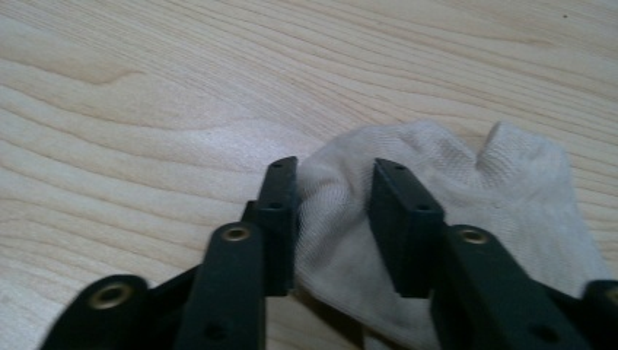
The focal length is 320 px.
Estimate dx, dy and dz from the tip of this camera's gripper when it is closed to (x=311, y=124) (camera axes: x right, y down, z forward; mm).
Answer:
(-8, -26, 14)

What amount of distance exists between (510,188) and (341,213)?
5.5cm

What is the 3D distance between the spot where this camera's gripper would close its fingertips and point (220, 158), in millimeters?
44

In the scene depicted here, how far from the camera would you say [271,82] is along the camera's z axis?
0.439ft

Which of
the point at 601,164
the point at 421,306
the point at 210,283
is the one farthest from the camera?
the point at 601,164

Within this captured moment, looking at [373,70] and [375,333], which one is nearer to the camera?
[375,333]

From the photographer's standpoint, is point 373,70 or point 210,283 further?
point 373,70

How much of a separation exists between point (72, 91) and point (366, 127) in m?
0.12

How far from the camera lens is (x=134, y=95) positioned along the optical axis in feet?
0.42

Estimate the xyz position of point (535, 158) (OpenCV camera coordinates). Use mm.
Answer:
(75, -5, 104)

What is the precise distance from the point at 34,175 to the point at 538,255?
167mm

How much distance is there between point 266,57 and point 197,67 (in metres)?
0.03

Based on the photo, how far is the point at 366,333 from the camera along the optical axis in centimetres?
8.5

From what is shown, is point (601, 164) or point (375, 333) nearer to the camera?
point (375, 333)

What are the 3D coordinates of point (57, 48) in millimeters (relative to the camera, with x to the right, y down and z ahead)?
(-107, -54, 135)

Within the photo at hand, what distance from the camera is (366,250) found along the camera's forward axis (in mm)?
92

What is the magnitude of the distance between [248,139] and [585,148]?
138mm

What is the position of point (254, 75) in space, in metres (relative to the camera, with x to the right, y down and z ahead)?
(-0.023, -0.042, 0.135)

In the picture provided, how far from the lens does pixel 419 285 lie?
7.6 centimetres

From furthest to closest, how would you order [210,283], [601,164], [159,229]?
[601,164], [159,229], [210,283]

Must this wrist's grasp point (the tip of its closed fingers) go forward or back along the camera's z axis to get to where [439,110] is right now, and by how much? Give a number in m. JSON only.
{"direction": "forward", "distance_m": 0.021}

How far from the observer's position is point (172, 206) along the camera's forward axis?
0.360 ft

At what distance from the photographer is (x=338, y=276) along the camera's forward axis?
0.09 meters

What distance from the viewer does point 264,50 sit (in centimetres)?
14.0

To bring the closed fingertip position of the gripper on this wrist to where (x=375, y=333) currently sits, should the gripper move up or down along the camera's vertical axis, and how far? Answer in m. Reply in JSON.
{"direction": "down", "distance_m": 0.036}

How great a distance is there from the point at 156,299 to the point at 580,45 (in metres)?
0.21

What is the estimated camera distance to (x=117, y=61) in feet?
0.44
